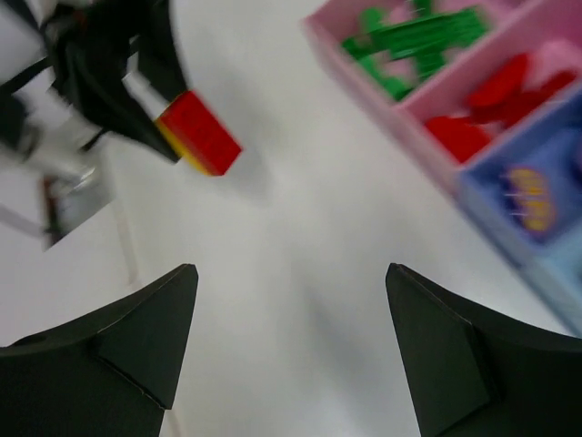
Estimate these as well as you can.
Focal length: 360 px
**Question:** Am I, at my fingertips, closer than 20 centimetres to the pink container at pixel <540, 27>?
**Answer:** no

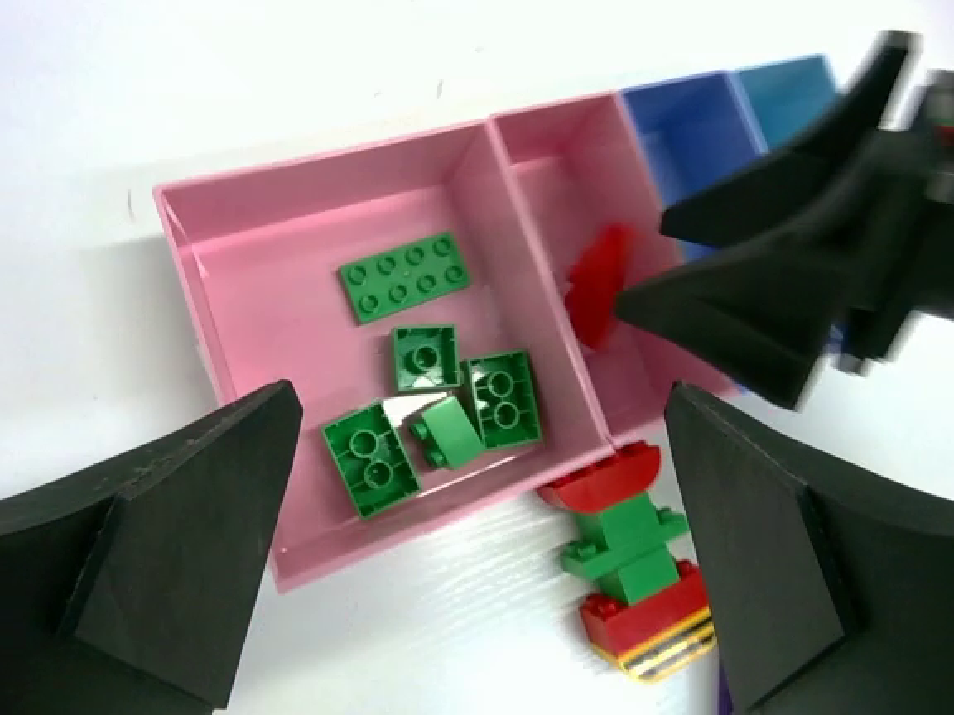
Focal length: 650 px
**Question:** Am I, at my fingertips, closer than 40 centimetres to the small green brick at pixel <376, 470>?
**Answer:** yes

